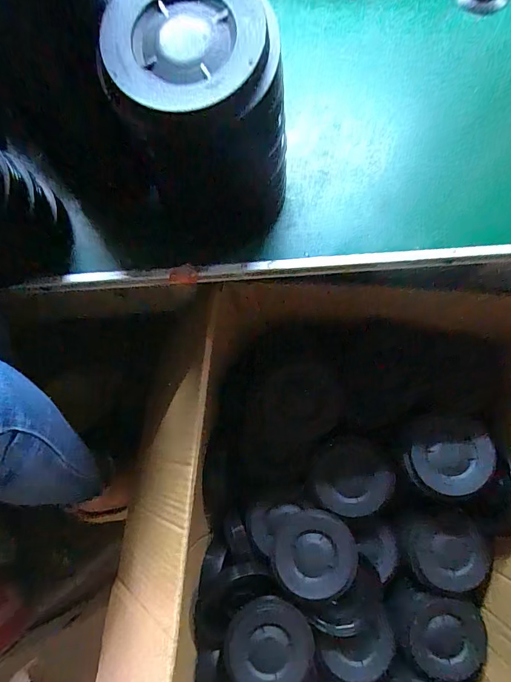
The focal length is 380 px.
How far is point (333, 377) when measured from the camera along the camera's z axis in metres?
0.577

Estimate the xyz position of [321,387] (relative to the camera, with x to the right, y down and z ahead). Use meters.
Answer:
(0.104, 0.075, 0.582)

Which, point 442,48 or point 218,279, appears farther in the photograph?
point 442,48

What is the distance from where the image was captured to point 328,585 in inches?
19.56

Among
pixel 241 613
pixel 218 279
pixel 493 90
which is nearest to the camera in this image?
pixel 218 279

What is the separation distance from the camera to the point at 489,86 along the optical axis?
1.492 ft

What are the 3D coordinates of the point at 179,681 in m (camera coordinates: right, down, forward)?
(-0.102, 0.457, 0.475)

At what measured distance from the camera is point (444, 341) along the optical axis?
53.7 centimetres

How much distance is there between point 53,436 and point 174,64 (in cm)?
32.7

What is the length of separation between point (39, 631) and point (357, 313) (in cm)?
94.5

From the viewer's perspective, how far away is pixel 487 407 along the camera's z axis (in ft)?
1.713

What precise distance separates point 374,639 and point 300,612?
12.1cm

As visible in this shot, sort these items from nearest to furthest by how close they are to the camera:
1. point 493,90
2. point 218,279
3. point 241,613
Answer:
1. point 218,279
2. point 493,90
3. point 241,613

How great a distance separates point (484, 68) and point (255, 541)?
68.2 centimetres

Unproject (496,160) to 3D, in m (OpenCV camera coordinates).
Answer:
(0.270, -0.198, 0.430)

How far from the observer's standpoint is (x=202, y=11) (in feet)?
0.935

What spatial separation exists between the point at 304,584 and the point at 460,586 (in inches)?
9.16

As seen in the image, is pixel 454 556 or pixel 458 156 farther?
pixel 454 556

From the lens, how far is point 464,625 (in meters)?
0.493

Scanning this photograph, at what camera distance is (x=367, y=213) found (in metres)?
0.404

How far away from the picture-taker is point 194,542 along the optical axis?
566 mm

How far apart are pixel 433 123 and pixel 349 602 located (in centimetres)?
63.8
